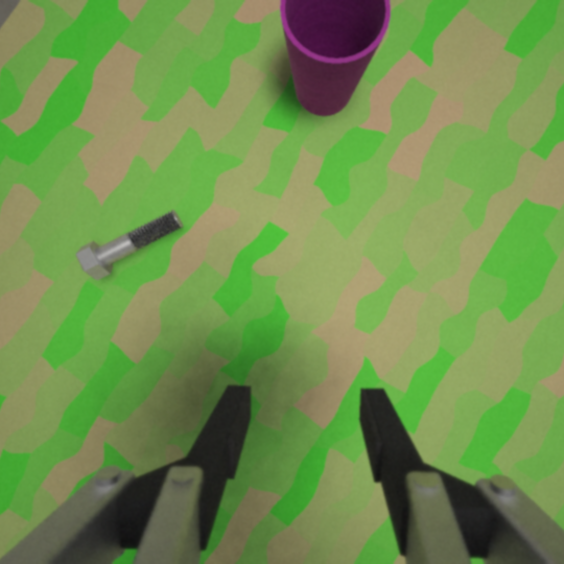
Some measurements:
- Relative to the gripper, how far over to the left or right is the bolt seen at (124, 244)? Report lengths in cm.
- 13.7 cm to the left
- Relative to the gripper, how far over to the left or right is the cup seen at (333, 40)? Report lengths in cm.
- 1.9 cm to the right
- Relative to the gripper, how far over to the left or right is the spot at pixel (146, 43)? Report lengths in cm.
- 13.2 cm to the left
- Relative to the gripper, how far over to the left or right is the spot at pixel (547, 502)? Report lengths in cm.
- 19.3 cm to the right
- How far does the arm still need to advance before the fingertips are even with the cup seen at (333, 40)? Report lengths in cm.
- 21.1 cm
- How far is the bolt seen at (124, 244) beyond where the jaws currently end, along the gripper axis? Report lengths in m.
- 0.179 m
